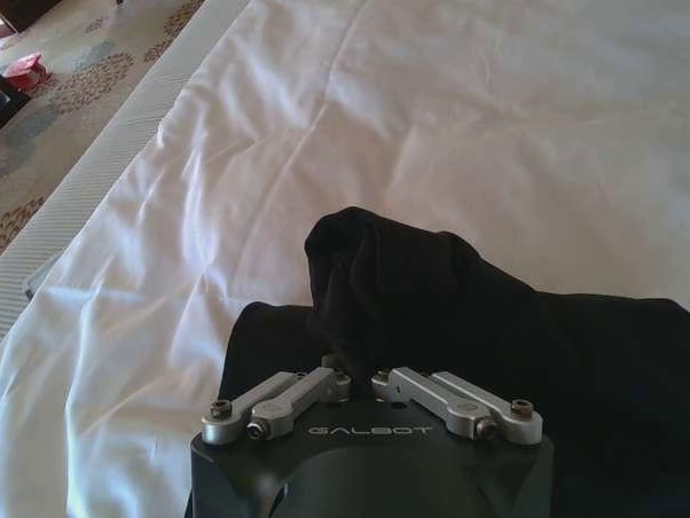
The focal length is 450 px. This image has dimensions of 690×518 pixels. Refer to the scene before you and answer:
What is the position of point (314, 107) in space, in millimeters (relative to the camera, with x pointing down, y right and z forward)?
(-171, -34, 505)

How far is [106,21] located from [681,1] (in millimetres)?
3742

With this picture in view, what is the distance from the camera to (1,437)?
0.369 meters

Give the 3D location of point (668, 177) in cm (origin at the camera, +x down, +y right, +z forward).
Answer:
(-5.8, 22.9, 32.2)

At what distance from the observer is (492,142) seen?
1.273 feet

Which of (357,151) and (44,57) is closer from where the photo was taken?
(357,151)

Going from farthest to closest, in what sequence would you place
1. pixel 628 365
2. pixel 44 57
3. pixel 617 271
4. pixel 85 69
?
1. pixel 44 57
2. pixel 85 69
3. pixel 617 271
4. pixel 628 365

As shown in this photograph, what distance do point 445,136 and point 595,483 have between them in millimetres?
298

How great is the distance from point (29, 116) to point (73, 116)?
460 millimetres

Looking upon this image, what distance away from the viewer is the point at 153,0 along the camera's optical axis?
10.170ft

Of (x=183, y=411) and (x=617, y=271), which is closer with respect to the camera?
(x=617, y=271)

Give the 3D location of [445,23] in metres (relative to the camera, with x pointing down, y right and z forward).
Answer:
(-0.269, 0.114, 0.515)

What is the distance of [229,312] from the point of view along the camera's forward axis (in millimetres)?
363

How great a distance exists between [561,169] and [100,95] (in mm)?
2678

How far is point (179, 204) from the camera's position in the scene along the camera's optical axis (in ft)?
1.577

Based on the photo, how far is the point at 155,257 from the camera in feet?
1.459

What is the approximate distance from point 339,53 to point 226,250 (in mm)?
295

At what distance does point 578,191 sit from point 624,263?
66mm

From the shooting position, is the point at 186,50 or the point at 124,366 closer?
the point at 124,366

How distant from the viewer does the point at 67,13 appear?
3.681m

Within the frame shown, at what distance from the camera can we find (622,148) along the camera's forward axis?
1.140 feet

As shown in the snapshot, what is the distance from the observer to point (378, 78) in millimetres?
494

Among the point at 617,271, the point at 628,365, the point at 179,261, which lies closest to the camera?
the point at 628,365
